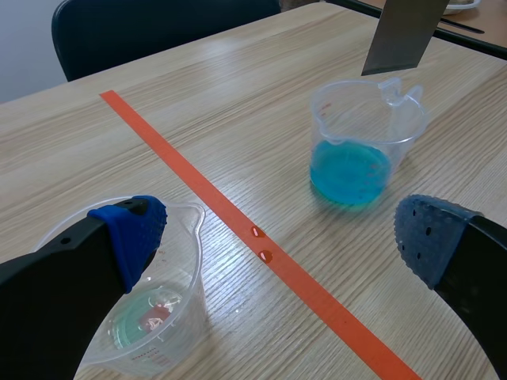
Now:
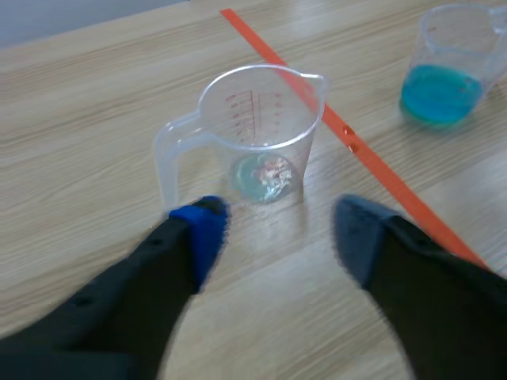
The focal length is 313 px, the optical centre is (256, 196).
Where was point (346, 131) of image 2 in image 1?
[256, 233]
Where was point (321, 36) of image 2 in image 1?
[216, 113]
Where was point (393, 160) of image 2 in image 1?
[314, 264]
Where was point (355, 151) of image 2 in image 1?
[268, 261]
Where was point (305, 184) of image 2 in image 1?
[211, 322]
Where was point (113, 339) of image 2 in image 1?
on the gripper
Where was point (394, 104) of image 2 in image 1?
[304, 188]
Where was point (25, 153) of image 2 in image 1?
out of view
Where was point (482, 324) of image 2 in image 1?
on the gripper
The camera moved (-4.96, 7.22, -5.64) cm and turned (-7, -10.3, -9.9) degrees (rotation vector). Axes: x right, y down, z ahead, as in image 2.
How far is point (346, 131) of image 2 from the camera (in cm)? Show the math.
Match in image 1: (256, 233)
Lens distortion: small
Corrected for the turn = (256, 233) rotated by (7, 10.3, 9.9) degrees = (309, 199)
Parallax in y = 199 - 131 = 68 px
Pixels from centre = 199 - 196 = 3 px
Depth = (focal length * move down - pixels from centre * move ahead) / parallax = (313 * 7.22 - 3 * (-5.64)) / 68 = (2259.86 - (-16.92)) / 68 = 2276.78 / 68 = 33.5 cm
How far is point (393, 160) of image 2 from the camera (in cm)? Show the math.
Match in image 1: (314, 264)
Lens distortion: small
Corrected for the turn = (314, 264) rotated by (7, 10.3, 9.9) degrees = (363, 241)
Parallax in y = 241 - 160 = 81 px
Pixels from centre = 241 - 196 = 45 px
Depth = (focal length * move down - pixels from centre * move ahead) / parallax = (313 * 7.22 - 45 * (-5.64)) / 81 = (2259.86 - (-253.8)) / 81 = 2513.66 / 81 = 31.0 cm
